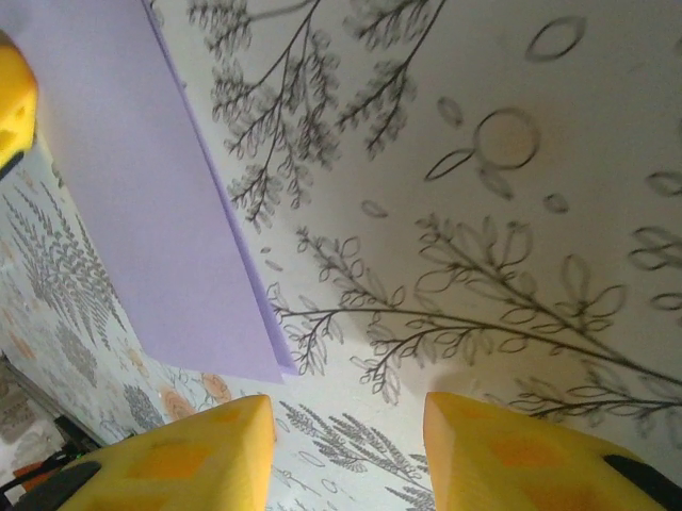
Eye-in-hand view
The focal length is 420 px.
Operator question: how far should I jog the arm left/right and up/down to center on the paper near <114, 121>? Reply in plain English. I'd say 7.0 centimetres left and 5.5 centimetres up.
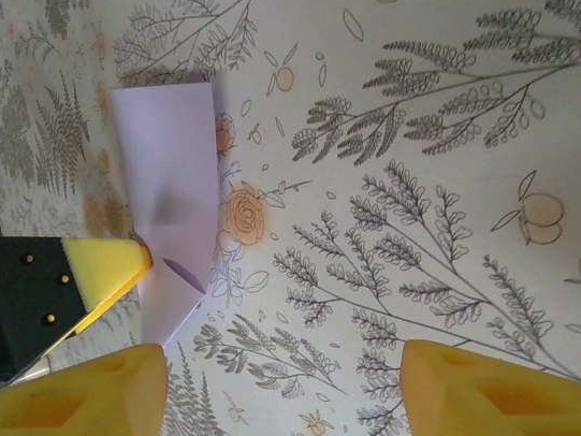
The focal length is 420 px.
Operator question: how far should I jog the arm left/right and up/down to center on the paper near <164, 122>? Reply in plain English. I'd say 6.2 centimetres left and 1.5 centimetres up.
